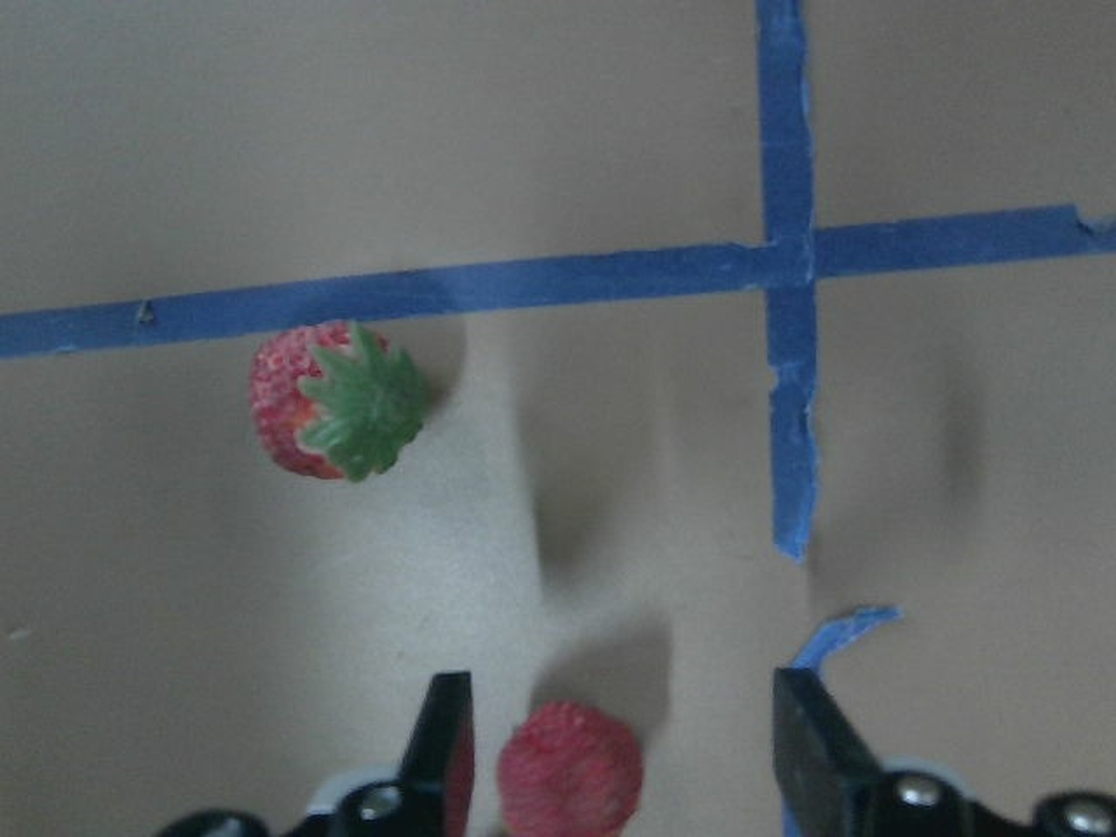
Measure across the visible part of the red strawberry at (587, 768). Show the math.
Actual size ≈ 3.3 cm
Endpoints: (497, 768), (642, 768)
Size in the image = 642 - 497 = 145 px
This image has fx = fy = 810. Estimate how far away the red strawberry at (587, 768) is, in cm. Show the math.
Depth = focal length · actual size / size in the image = 810 · 3.3 / 145 = 18.4 cm
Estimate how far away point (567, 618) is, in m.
0.181
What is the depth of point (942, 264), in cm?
15.9
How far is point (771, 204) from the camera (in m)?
0.160
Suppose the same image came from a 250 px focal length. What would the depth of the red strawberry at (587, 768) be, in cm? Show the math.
Depth = focal length · actual size / size in the image = 250 · 3.3 / 145 = 5.7 cm
